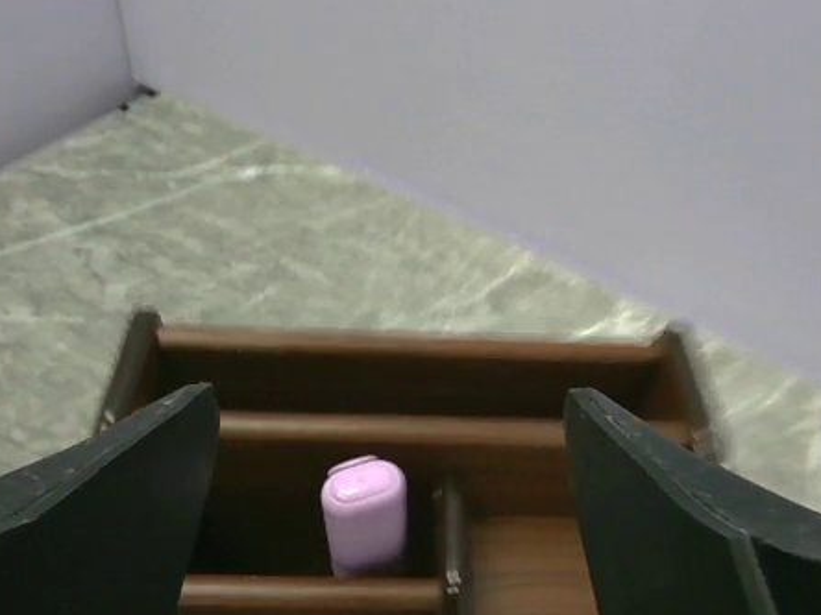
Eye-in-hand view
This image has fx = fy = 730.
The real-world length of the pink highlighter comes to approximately 1.4 inches.
